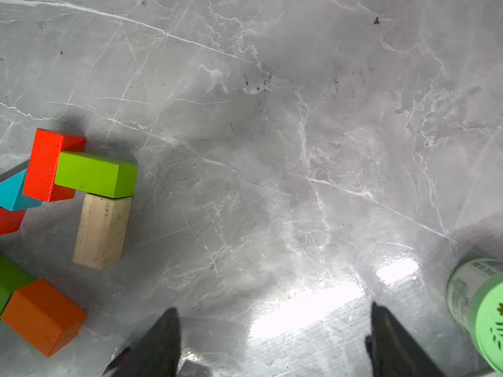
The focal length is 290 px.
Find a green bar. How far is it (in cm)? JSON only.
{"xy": [95, 174], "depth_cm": 26.9}
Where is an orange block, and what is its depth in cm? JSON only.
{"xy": [40, 313], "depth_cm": 27.7}
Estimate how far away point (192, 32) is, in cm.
29.0
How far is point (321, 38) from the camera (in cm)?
27.2
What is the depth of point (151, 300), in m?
0.291
